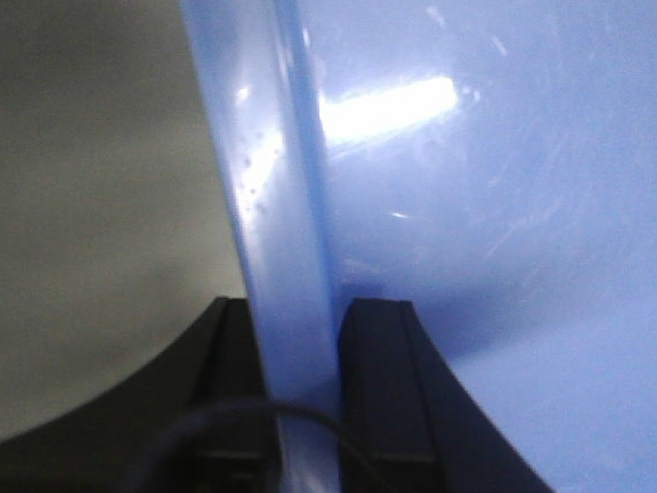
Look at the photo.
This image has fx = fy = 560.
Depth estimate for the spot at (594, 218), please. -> The spot at (594, 218) lies at roughly 4.9 inches from the camera.
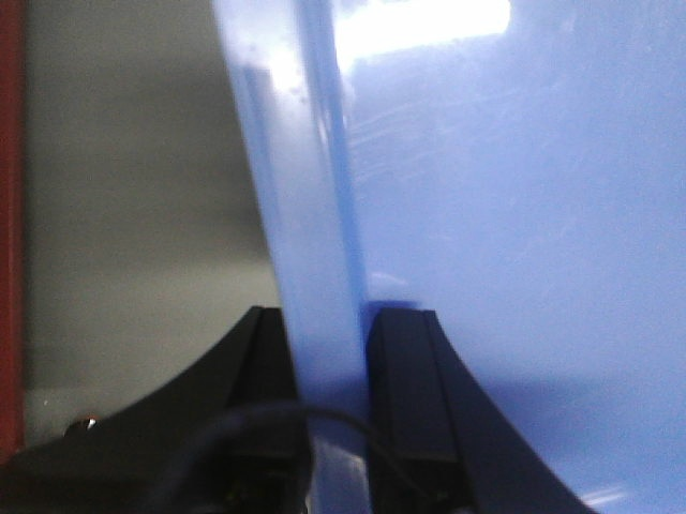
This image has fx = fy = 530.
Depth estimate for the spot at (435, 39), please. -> The spot at (435, 39) lies at roughly 4.7 inches from the camera.
